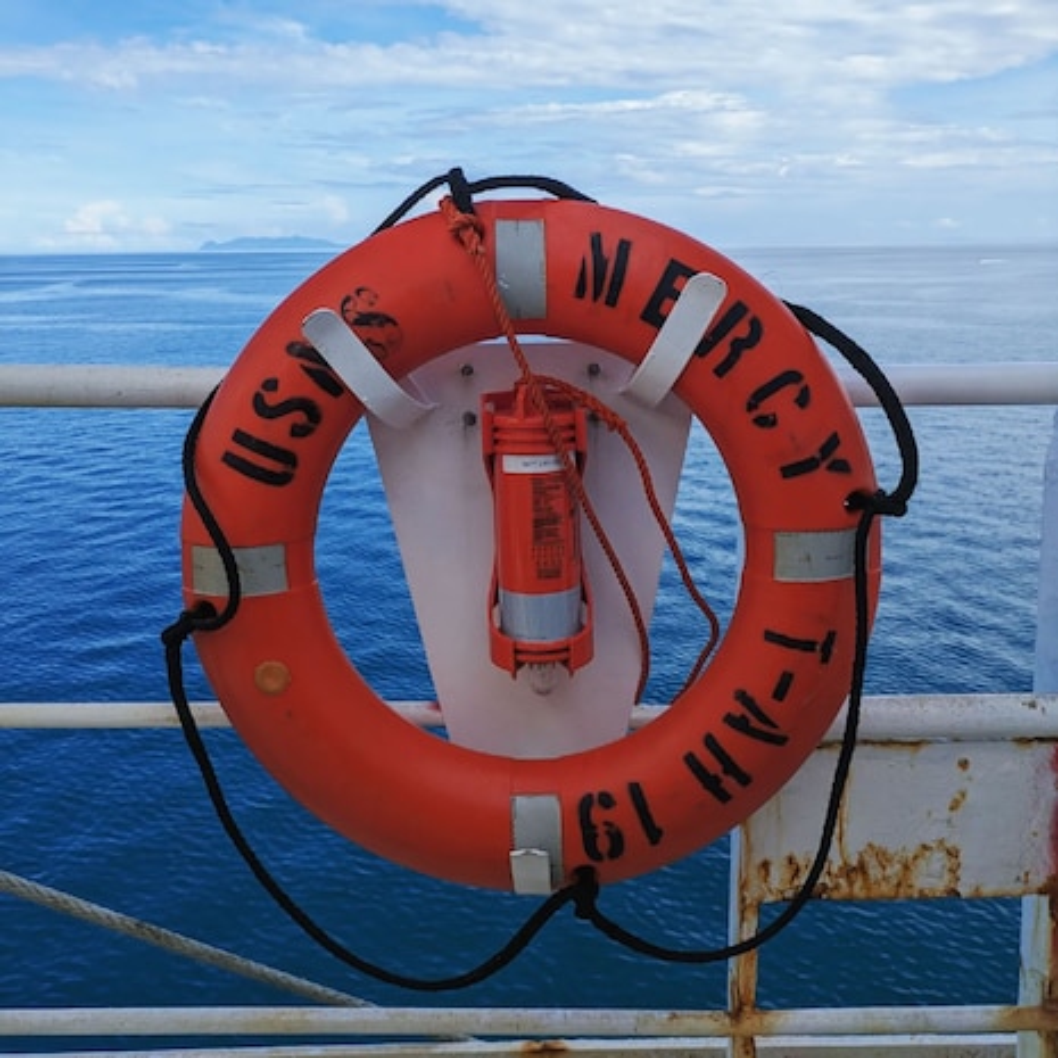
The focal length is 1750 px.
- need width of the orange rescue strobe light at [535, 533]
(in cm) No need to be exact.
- About 9 cm, judging by the image.
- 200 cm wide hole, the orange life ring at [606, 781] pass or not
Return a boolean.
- True
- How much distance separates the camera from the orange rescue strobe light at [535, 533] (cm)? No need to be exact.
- It's about 193 cm away.
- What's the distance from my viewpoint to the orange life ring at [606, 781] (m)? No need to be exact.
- Approximately 1.96 m.
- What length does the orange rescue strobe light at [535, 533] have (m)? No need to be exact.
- 0.34 m or so.
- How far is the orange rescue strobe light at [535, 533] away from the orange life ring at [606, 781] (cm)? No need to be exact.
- Estimated: 29 cm.
